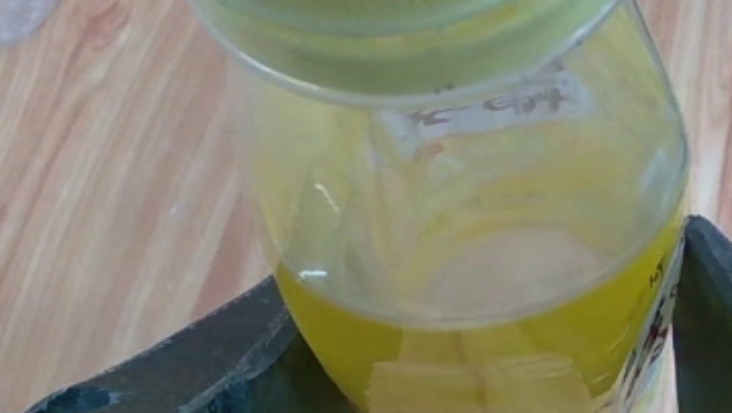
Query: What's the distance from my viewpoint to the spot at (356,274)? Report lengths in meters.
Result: ~0.089 meters
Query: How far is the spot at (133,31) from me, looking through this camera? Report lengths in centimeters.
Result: ~42.5 centimeters
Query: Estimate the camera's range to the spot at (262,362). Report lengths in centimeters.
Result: ~9.0 centimeters
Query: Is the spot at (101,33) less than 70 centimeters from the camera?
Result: yes
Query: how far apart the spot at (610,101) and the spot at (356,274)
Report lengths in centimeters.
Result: ~3.0 centimeters
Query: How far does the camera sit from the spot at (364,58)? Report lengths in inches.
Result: ~2.4 inches
